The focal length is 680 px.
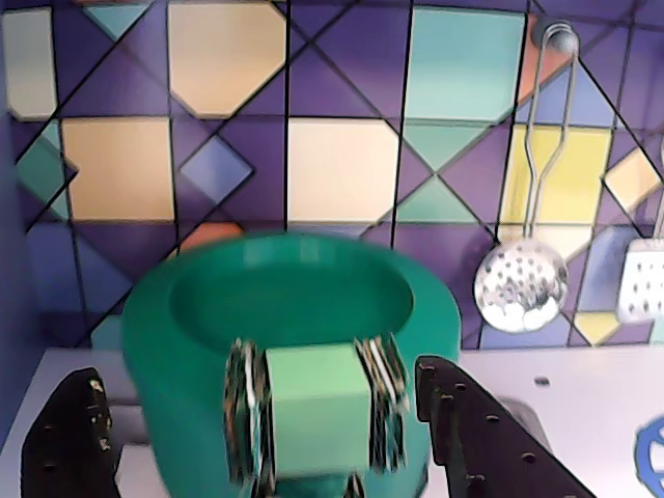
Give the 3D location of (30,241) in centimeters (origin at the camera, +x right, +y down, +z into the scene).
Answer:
(-16.7, -0.2, 33.6)

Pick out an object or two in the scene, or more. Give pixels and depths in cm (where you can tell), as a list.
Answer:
- green recipient (171, 358)
- slotted ladle (521, 287): 34.8 cm
- spatula (640, 280): 39.3 cm

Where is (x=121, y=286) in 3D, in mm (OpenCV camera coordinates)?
(-124, 22, 351)

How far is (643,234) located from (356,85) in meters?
0.189

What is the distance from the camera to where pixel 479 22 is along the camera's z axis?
1.022ft

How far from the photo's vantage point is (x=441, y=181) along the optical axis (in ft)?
1.125

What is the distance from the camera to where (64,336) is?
0.366 metres

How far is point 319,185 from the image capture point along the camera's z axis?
0.336m

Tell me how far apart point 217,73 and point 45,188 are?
0.105 meters

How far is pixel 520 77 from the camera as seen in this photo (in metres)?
0.326

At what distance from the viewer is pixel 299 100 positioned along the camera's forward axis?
0.316 metres

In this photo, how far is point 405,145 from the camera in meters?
0.333

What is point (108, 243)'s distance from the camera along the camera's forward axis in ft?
1.112

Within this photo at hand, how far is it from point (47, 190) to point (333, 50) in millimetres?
156

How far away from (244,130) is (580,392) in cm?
24.0
